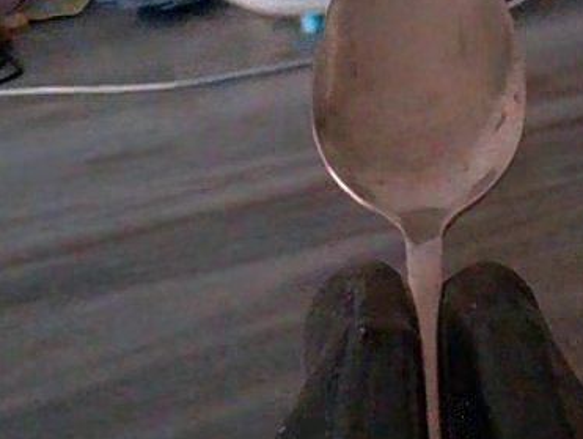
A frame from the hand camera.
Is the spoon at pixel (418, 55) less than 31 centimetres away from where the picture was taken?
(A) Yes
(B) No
A
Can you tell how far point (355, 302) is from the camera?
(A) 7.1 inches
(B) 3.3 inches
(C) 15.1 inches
B
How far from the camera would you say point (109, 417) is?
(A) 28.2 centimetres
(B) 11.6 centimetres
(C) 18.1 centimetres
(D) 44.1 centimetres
C
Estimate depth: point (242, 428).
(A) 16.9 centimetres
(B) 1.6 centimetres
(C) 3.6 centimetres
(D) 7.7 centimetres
A
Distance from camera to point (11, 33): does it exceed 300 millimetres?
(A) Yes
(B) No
A
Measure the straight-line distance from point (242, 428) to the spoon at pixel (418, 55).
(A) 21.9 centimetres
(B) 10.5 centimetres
B
